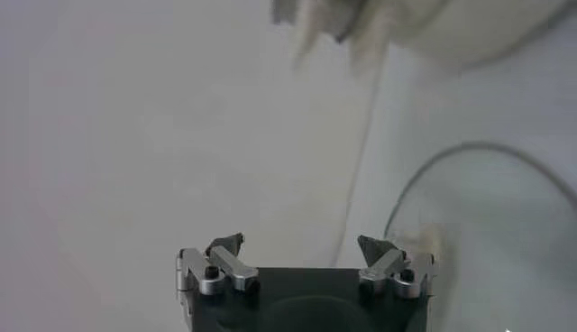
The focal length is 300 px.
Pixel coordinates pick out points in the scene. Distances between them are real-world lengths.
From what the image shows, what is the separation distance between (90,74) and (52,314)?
47.8 centimetres

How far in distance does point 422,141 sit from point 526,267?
198 mm

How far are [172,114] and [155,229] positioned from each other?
0.751 ft

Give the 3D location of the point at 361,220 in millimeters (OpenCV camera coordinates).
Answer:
(126, 95, 526)

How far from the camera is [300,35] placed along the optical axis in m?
0.221

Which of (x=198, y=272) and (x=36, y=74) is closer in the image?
(x=198, y=272)

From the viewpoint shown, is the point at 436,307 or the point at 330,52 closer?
the point at 436,307

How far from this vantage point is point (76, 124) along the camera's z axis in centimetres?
55.2

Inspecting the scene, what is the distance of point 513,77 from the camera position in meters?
0.252

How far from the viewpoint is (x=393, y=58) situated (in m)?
0.533

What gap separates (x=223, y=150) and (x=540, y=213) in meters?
0.487

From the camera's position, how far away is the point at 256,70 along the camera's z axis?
56.9cm

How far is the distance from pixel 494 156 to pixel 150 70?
1.832ft

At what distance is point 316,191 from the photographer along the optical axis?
59.7 centimetres

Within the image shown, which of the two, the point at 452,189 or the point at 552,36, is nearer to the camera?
the point at 552,36

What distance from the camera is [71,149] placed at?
55.6 cm

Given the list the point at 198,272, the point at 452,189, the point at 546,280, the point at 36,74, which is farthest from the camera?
the point at 36,74

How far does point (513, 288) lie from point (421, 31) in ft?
0.701

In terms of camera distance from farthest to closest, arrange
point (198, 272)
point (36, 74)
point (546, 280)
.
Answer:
point (36, 74), point (546, 280), point (198, 272)

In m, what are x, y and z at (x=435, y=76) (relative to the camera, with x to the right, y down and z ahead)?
(0.185, -0.116, 0.377)

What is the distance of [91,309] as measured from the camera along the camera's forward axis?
59.1 cm

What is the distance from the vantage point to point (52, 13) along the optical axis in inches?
20.83

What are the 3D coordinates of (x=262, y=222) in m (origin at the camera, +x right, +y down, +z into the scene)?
(-0.054, 0.110, 0.596)
